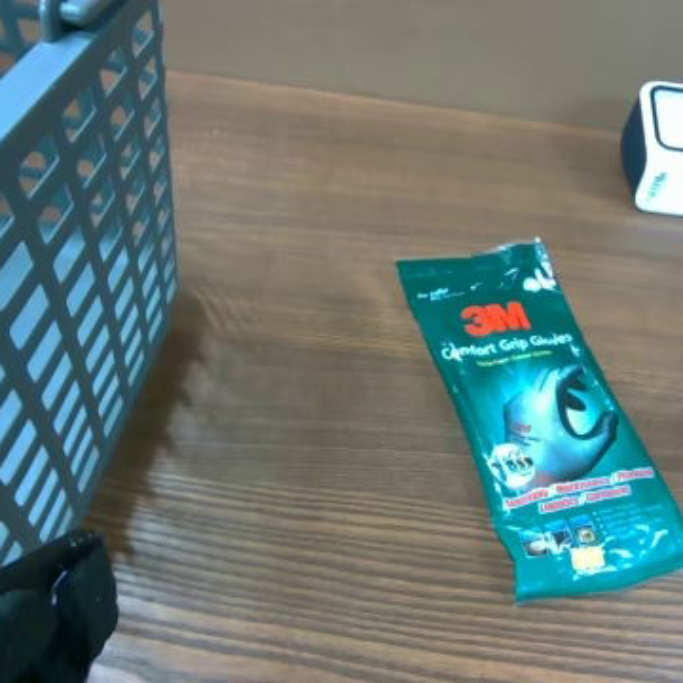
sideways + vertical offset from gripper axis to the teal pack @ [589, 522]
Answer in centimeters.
Go 11.3 centimeters to the right and 20.4 centimeters down.
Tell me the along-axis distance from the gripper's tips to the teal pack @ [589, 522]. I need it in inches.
Something like 9.1 inches.
